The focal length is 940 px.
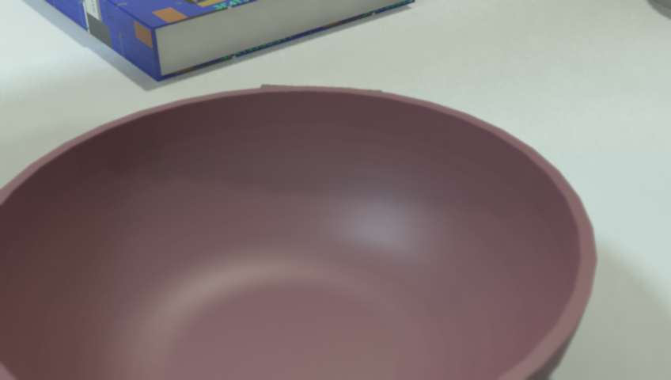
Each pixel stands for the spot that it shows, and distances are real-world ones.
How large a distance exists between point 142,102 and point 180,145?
9.7 cm

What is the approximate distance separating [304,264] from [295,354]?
3.4cm

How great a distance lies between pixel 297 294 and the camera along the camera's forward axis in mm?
234

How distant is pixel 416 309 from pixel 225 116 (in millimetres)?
71

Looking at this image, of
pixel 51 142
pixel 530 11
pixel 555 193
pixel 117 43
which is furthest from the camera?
pixel 530 11

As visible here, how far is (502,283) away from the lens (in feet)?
0.704

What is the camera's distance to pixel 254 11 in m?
0.364

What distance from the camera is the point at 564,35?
375mm

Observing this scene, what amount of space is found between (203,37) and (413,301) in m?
0.166

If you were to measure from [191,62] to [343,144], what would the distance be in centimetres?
12.7

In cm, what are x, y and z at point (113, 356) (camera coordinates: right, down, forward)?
(-5.0, 3.7, 21.1)

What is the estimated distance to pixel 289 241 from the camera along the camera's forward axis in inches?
9.69

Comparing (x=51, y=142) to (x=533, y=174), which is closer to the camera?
(x=533, y=174)

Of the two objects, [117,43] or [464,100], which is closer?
[464,100]

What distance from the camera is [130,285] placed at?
229mm

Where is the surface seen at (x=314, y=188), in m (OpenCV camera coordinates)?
(-0.006, 0.000, 0.250)

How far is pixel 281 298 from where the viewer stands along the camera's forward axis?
232 mm

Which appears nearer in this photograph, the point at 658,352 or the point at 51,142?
the point at 658,352

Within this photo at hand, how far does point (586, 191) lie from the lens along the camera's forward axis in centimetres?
27.7

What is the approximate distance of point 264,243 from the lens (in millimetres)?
246

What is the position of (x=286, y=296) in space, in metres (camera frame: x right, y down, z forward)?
(-0.012, 0.026, 0.233)

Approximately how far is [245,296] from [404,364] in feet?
0.150

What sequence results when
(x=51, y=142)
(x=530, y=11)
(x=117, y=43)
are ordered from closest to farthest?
(x=51, y=142), (x=117, y=43), (x=530, y=11)
